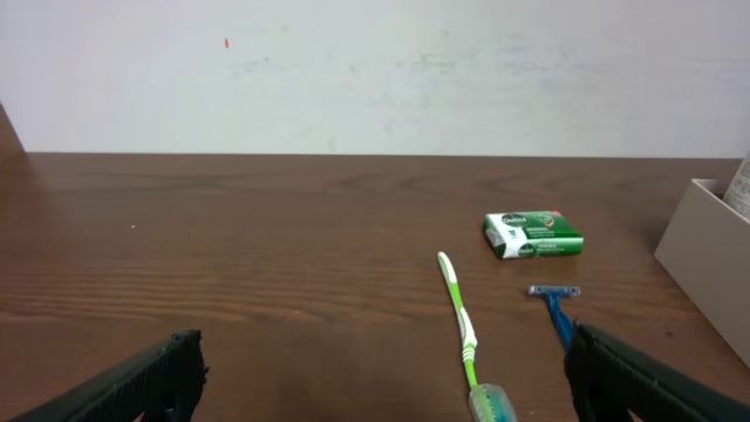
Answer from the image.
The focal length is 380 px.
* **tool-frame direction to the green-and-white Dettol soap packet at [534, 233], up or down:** down
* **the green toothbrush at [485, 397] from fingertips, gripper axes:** 7.1 centimeters to the right, 14.6 centimeters down, 9.9 centimeters forward
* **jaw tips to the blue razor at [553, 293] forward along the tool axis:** 20.2 centimeters
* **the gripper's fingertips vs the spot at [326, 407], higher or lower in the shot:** higher
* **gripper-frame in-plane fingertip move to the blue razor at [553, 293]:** 15.7 centimeters to the right, 14.3 centimeters down
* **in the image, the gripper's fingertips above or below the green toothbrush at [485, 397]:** above
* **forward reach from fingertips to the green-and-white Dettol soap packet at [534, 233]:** 26.6 centimeters
